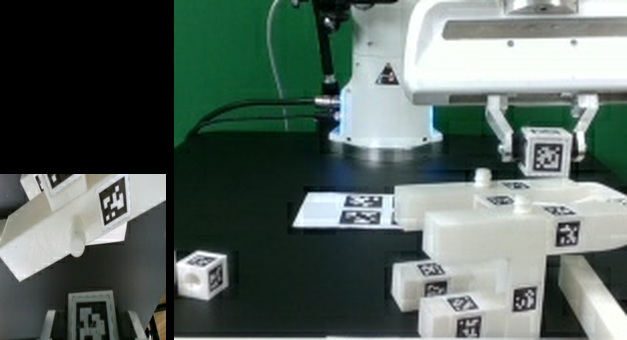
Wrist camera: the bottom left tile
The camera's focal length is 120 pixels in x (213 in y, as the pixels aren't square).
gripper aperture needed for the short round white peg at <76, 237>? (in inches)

0.4 in

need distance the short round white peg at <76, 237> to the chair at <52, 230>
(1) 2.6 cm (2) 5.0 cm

(1) 2.6 cm

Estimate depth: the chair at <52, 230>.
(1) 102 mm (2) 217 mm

(1) 102 mm

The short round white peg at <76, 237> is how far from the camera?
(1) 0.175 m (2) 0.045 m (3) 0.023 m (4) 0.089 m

(4) 0.089 m

